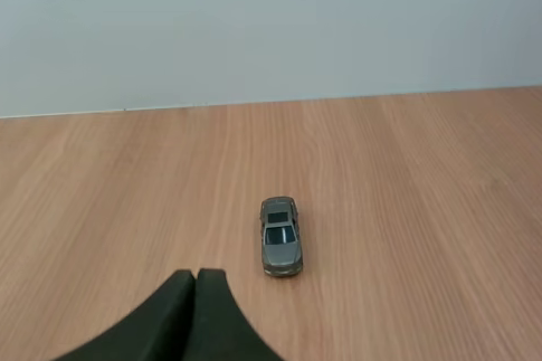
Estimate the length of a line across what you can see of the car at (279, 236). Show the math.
Real span ≈ 2.4 cm
Edges: (262, 237), (299, 235)
Apparent span = √((299 - 262)² + (237 - 235)²) = 37 px
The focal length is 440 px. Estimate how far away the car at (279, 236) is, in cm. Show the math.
Distance = focal length × real span / apparent span = 440 × 2.4 / 37 = 28.5 cm
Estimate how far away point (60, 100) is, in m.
0.49
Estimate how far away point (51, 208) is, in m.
0.36
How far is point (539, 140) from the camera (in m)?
0.38
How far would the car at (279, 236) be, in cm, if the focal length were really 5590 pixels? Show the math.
Distance = focal length × real span / apparent span = 5590 × 2.4 / 37 = 362.6 cm
